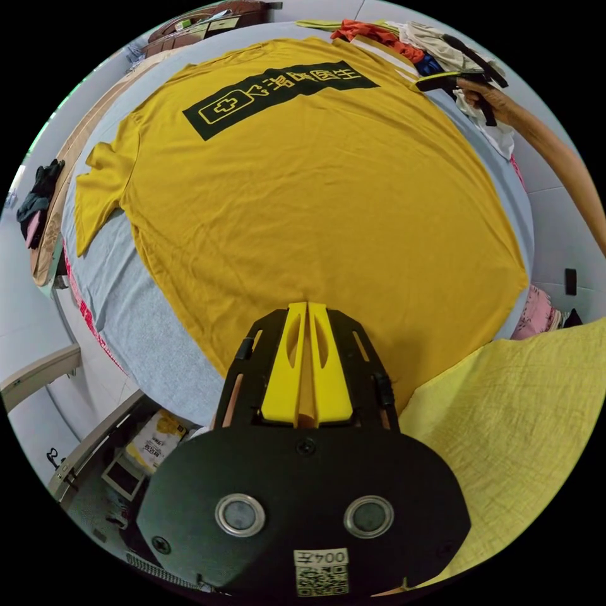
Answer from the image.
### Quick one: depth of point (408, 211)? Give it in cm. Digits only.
17.4

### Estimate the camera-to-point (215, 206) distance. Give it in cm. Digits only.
18.8

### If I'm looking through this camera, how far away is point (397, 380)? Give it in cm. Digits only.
22.3

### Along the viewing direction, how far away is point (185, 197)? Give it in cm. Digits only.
18.7

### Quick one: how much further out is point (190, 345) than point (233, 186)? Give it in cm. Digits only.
5.1

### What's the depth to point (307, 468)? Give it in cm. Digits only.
4.0

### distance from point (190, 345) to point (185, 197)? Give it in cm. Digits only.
21.7

